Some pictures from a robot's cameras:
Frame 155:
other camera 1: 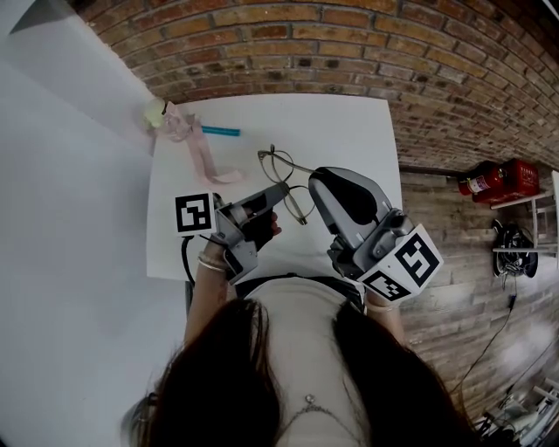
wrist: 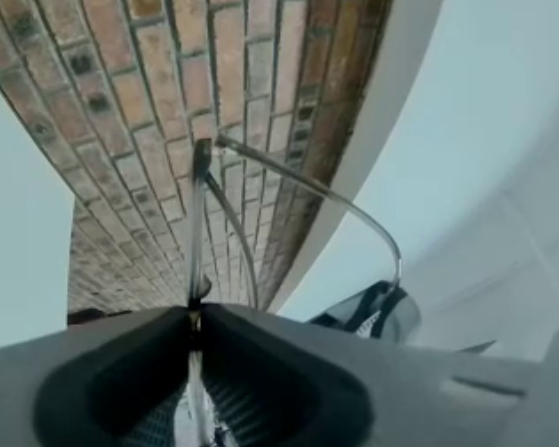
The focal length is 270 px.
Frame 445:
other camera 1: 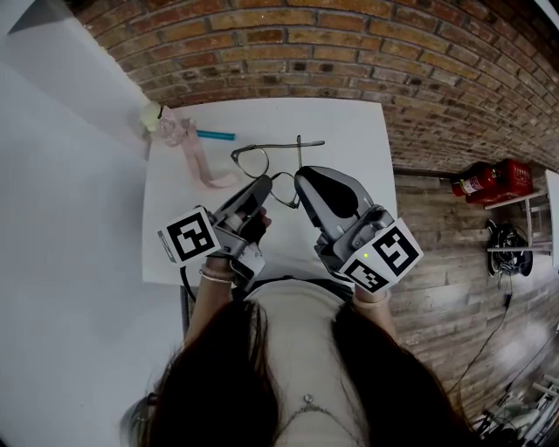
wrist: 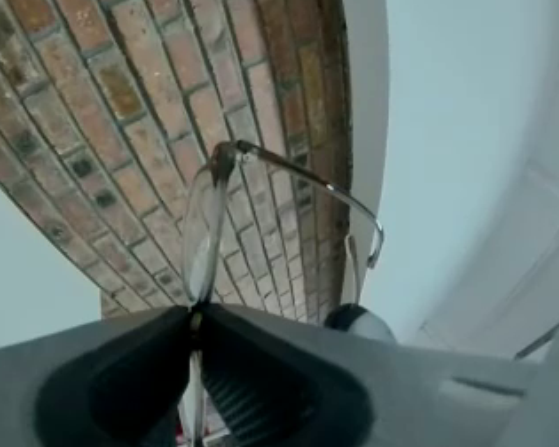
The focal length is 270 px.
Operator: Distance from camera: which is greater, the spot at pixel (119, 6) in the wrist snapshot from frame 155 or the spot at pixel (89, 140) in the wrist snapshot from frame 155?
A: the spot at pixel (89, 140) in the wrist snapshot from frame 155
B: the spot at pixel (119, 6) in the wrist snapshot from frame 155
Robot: A
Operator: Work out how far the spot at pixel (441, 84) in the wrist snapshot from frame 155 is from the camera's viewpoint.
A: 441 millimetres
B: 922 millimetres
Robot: A
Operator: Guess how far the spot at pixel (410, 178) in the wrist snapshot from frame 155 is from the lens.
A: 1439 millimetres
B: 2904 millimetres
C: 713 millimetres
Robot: C
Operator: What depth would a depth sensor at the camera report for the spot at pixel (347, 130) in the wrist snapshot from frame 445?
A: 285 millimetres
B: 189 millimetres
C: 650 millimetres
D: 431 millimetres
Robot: C
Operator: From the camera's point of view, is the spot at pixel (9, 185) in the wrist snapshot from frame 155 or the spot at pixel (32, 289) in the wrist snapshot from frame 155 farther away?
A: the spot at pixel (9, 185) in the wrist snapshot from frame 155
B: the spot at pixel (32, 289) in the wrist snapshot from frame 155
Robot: B
